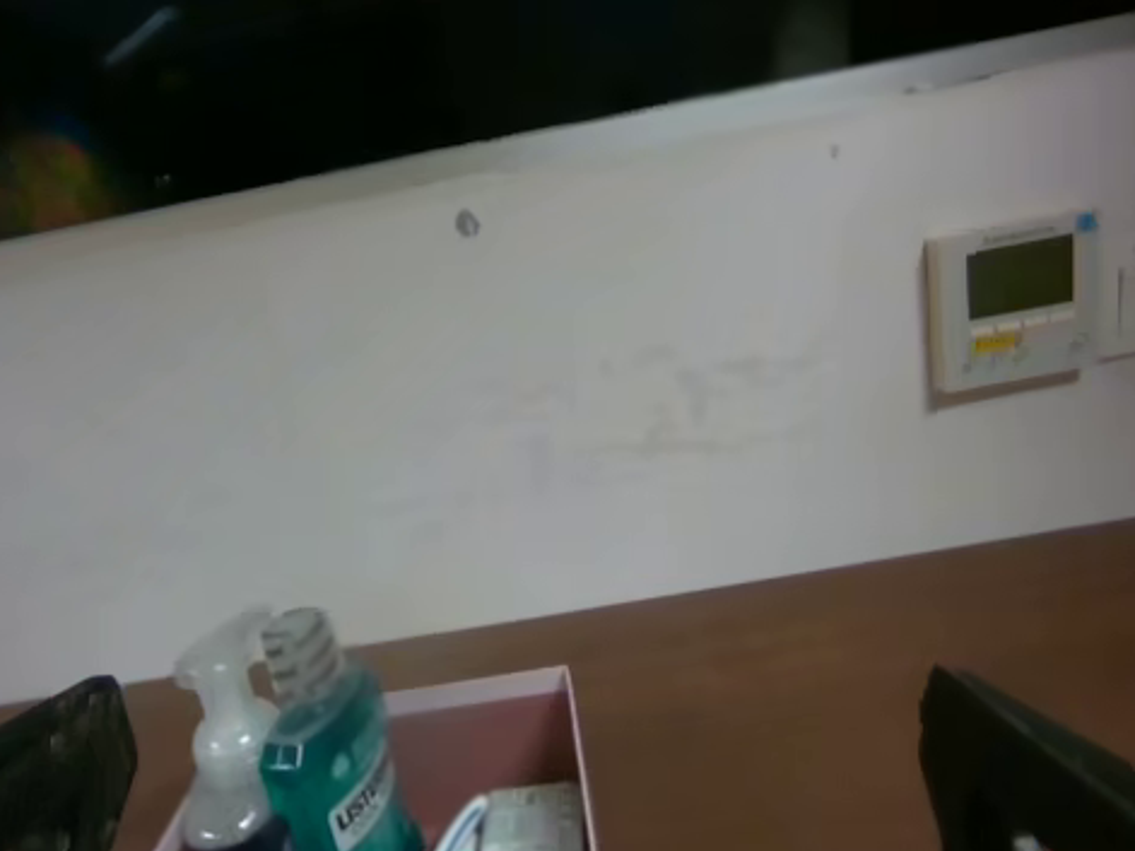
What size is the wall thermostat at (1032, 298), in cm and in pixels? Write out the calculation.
Actual size ≈ 13.0 cm
Edge pixels: (930, 318), (1098, 286)
Apparent size = √((1098 - 930)² + (318 - 286)²) = 171 px
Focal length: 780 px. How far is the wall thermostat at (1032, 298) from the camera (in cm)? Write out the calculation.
Depth = focal length · actual size / apparent size = 780 · 13.0 / 171 = 59.3 cm
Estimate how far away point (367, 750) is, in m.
0.359
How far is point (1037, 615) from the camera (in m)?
0.546
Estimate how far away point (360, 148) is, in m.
0.613
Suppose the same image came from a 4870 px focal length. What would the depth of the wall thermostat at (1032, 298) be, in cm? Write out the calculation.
Depth = focal length · actual size / apparent size = 4870 · 13.0 / 171 = 370.2 cm
